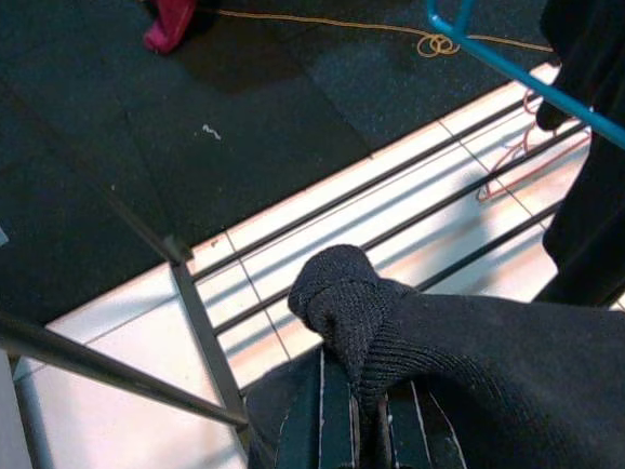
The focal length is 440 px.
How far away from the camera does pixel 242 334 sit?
847mm

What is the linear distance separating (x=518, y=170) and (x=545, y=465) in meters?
0.959

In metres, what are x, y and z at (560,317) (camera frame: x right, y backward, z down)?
(0.063, -0.108, 0.021)

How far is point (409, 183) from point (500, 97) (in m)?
0.325

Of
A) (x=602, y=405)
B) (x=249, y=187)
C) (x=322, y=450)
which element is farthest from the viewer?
(x=249, y=187)

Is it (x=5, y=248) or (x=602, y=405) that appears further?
(x=5, y=248)

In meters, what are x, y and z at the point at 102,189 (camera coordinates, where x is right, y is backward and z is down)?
(-0.273, -0.572, -0.058)

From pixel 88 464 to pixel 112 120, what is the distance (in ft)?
2.601

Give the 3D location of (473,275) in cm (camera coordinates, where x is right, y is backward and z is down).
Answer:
(31.8, -85.4, 8.2)

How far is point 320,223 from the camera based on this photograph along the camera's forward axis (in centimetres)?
94.1

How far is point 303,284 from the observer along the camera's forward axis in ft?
0.356

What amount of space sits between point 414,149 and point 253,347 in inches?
21.99

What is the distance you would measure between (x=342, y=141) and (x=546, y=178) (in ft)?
1.501

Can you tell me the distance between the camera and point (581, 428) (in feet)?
0.292

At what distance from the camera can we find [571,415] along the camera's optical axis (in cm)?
8.9

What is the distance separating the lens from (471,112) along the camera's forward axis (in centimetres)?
101.7

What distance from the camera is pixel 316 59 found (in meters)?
1.141

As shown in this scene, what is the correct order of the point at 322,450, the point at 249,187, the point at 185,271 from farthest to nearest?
1. the point at 249,187
2. the point at 185,271
3. the point at 322,450

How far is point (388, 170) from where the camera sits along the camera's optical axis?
958 mm

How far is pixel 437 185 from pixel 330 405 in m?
0.924

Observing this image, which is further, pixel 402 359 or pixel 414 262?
pixel 414 262

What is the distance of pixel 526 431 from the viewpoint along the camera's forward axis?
0.283 feet
